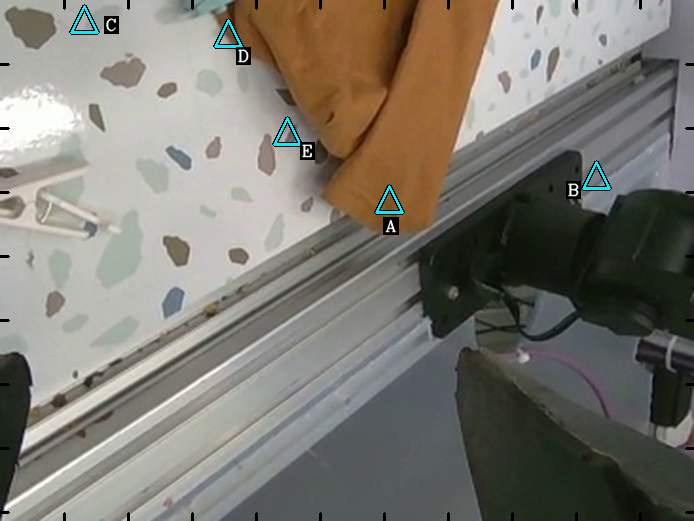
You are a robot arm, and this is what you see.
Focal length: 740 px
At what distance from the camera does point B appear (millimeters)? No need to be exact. Its depth is about 653 mm.
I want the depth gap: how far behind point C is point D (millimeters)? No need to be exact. 50 mm behind.
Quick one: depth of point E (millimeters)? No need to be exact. Roughly 375 mm.
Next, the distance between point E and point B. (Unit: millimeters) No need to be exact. About 369 mm.
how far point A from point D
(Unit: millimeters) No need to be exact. The distance is about 130 mm.
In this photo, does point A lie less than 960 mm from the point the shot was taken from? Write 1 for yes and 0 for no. 1
